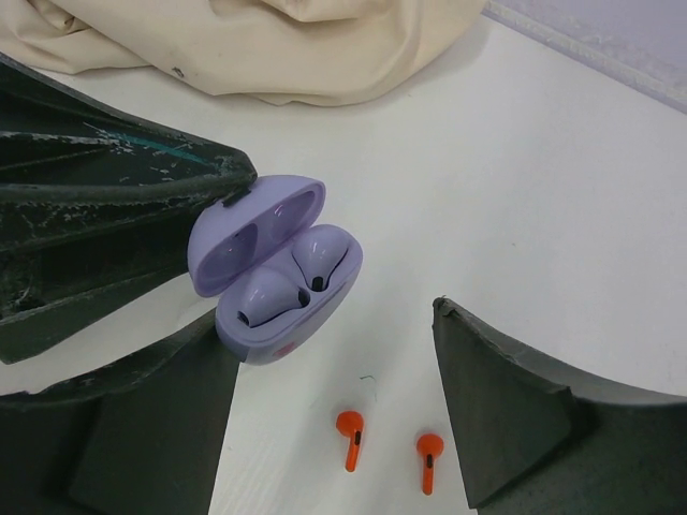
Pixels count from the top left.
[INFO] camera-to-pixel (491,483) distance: 93 millimeters
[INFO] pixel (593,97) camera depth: 406 millimeters
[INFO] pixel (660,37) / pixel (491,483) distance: 462 millimeters
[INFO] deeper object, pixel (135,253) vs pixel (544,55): pixel (544,55)
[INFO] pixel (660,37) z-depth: 381 millimeters
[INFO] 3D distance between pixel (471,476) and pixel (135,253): 105 millimeters
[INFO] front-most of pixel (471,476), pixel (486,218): pixel (471,476)
